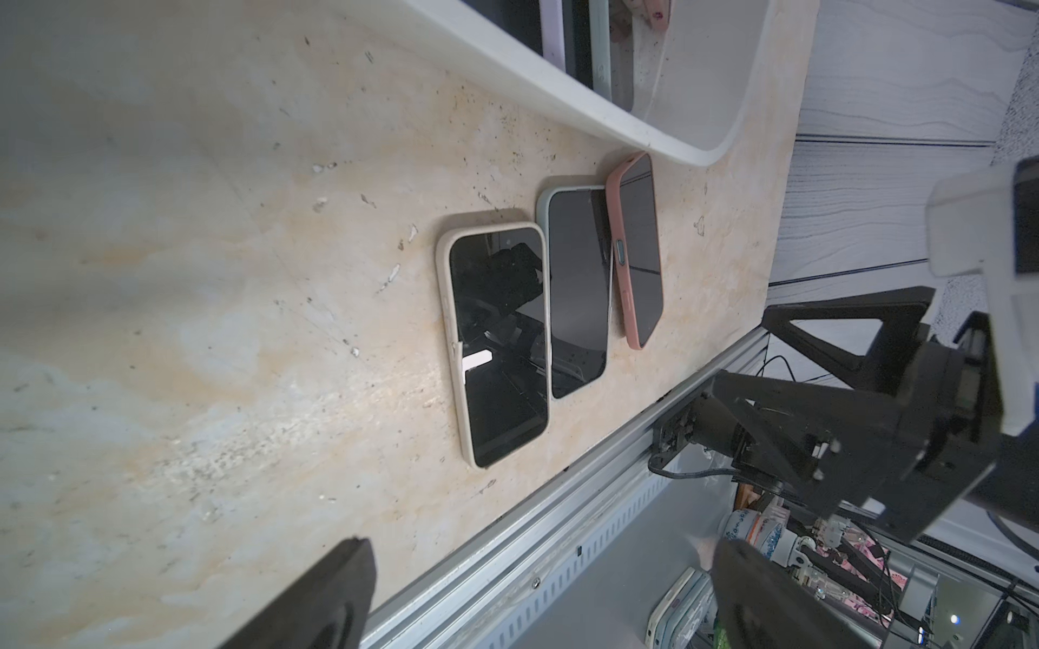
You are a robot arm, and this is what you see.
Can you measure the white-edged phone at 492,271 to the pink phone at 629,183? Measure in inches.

5.7 inches

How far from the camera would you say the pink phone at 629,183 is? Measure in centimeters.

28.7 centimeters

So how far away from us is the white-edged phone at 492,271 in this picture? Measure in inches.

8.5 inches

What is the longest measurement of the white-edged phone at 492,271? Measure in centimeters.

14.6 centimeters

